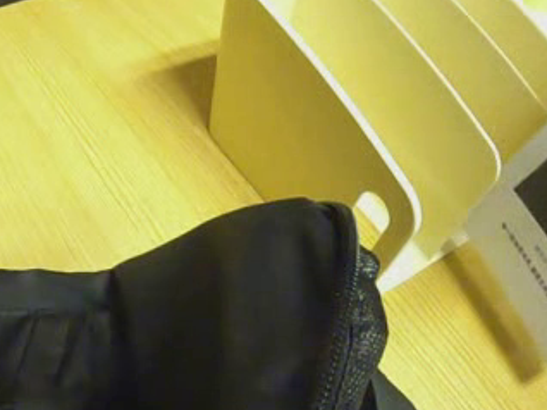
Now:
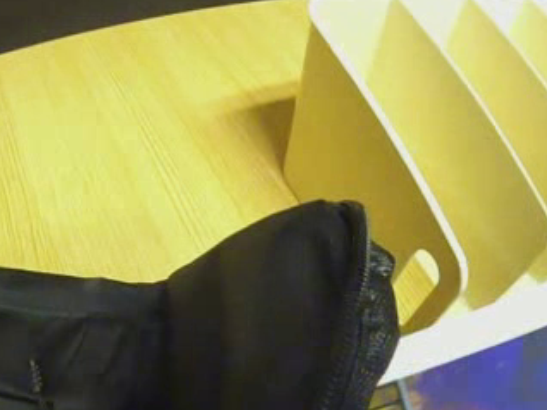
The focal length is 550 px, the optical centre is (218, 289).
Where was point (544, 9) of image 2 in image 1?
out of view
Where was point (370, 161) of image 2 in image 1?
[305, 109]
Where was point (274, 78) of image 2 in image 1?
[190, 38]
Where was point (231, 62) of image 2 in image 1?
[144, 26]
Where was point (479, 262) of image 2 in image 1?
[430, 204]
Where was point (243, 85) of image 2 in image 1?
[158, 47]
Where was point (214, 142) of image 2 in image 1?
[133, 106]
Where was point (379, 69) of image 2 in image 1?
[303, 17]
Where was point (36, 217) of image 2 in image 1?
out of view
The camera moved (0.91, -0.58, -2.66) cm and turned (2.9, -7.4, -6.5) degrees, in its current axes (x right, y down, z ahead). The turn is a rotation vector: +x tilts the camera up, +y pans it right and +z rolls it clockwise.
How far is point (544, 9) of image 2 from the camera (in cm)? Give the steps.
Match in image 1: out of view, so can't triangulate
Depth ≈ 41.6 cm
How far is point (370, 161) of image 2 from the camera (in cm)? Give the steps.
Match in image 1: (305, 109)
Lens distortion: too large to triangulate
Depth ≈ 34.8 cm
